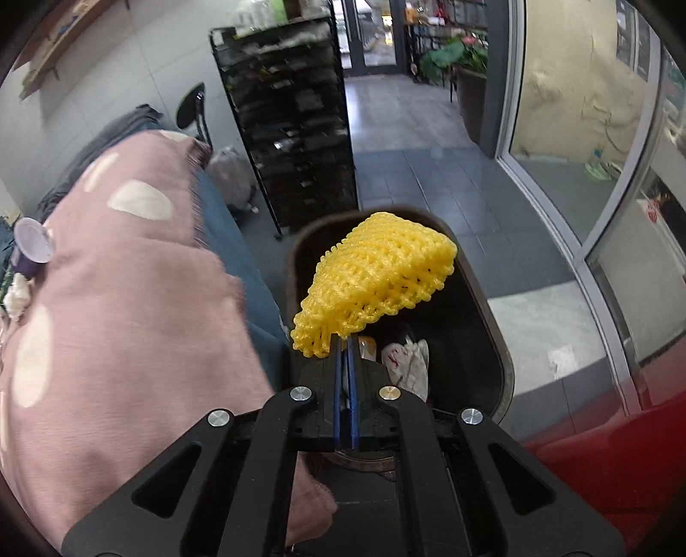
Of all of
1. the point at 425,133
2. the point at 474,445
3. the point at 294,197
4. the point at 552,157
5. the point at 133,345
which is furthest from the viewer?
the point at 425,133

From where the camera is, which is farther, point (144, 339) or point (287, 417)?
point (144, 339)

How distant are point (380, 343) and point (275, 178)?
655 millimetres

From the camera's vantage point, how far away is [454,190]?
1128 mm

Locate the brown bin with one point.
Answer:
(500,364)

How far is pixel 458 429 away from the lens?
63 millimetres

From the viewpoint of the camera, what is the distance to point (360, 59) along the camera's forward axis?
2.929 m

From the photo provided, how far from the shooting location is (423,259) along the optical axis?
4.26 inches

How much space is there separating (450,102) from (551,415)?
287.2 centimetres

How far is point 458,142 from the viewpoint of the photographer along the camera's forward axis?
5.288 ft

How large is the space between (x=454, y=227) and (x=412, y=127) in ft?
4.359

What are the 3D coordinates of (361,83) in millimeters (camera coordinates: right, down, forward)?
(241, -2689, 2920)

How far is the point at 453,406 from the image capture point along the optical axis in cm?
33.2

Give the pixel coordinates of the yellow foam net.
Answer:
(377, 274)

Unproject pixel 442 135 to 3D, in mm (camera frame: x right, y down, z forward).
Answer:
(753, -1088, 1708)

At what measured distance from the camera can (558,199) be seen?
92.7cm

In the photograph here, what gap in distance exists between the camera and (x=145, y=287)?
0.115 m

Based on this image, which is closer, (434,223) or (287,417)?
(287,417)

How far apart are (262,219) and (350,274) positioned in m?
1.184
